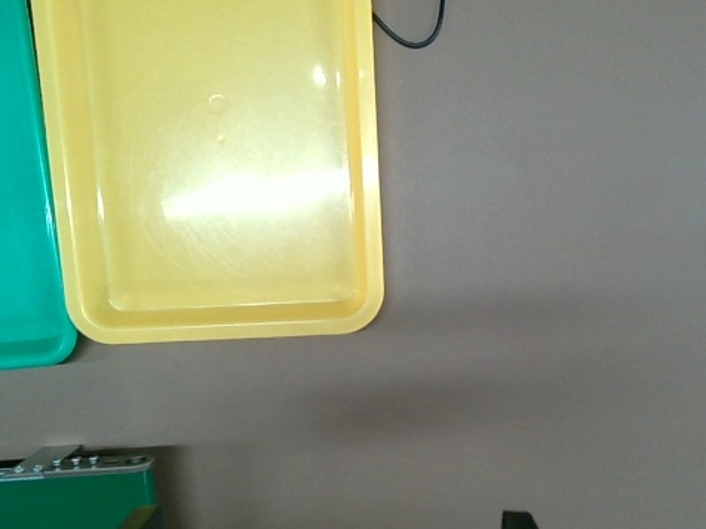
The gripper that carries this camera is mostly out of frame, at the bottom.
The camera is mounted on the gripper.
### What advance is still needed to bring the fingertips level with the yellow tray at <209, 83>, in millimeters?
Roughly 343 mm ahead of the tips.

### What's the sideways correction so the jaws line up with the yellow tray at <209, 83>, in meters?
0.125 m left, more or less.

